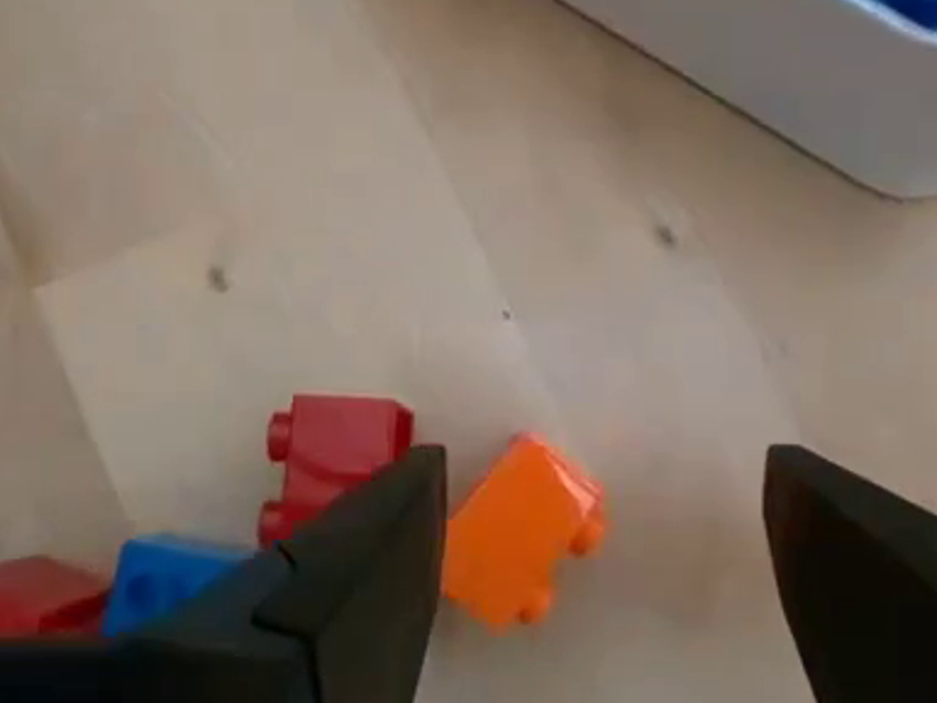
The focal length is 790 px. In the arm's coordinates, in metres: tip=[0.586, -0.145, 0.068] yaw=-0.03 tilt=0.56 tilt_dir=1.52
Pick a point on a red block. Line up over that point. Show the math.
Red block: at (333, 455)
Spot straight below the gripper: (585, 476)
Gap right in the picture: about -0.047 m
Gap up in the picture: about 0.003 m
Picture right, in the arm's axes = (cos(yaw), sin(yaw)) = (cos(-0.03), sin(-0.03)) = (1.000, -0.030)
Picture up, in the arm's axes = (-sin(yaw), cos(yaw)) = (0.030, 1.000)
Move = gap right * picture right + gap up * picture up = -0.047 * (1.000, -0.030) + 0.003 * (0.030, 1.000) = (-0.047, 0.004) m
Goal = tip + move = (0.586, -0.145) + (-0.047, 0.004) = (0.539, -0.141) m
Distance to move = sqrt((-0.047)^2 + 0.004^2) = 0.047 m
Lined up before moving (within 0.02 m)? 0.047 >= 0.02, so no
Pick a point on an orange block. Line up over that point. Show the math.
Orange block: at (516, 533)
Spot straight below the gripper: (585, 476)
Gap right in the picture: about -0.013 m
Gap up in the picture: about -0.010 m
Picture right, in the arm's axes = (cos(yaw), sin(yaw)) = (cos(-0.03), sin(-0.03)) = (1.000, -0.030)
Picture up, in the arm's axes = (-sin(yaw), cos(yaw)) = (0.030, 1.000)
Move = gap right * picture right + gap up * picture up = -0.013 * (1.000, -0.030) + (-0.010) * (0.030, 1.000) = (-0.013, -0.010) m
Goal = tip + move = (0.586, -0.145) + (-0.013, -0.010) = (0.573, -0.155) m
Distance to move = sqrt((-0.013)^2 + (-0.010)^2) = 0.016 m
Lined up before moving (within 0.02 m)? 0.016 < 0.02, so yes
